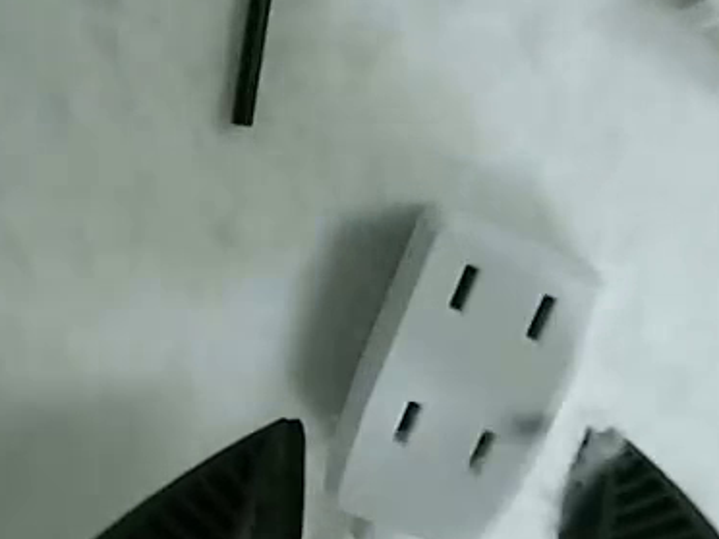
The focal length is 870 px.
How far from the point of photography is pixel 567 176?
0.465 ft

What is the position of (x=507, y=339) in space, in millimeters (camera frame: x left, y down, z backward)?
(-22, 11, -132)

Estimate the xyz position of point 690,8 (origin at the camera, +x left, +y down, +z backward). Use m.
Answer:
(-0.050, -0.039, -0.136)

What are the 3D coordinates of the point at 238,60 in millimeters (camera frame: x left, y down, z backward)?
(19, -33, -142)

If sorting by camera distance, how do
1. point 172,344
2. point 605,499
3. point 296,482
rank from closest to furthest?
point 605,499 → point 296,482 → point 172,344

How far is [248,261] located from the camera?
14.7 cm

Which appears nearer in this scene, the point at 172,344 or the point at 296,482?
the point at 296,482

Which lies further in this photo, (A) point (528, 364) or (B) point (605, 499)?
(A) point (528, 364)

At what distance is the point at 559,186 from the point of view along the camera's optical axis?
0.14 meters

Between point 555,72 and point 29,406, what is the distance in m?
0.11

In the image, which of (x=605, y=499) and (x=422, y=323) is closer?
(x=605, y=499)

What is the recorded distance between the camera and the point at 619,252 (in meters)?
0.14

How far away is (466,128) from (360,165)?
1.8 centimetres

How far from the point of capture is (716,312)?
0.14 m

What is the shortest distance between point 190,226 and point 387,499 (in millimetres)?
56

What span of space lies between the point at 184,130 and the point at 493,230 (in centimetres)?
5.3

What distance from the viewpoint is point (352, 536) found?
0.15 m

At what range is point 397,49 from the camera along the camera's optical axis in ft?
0.46

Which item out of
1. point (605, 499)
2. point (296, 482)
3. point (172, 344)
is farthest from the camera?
point (172, 344)

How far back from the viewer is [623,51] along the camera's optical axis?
0.453 feet

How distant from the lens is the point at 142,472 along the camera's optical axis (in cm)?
15.6

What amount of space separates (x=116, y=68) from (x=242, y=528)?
0.08m
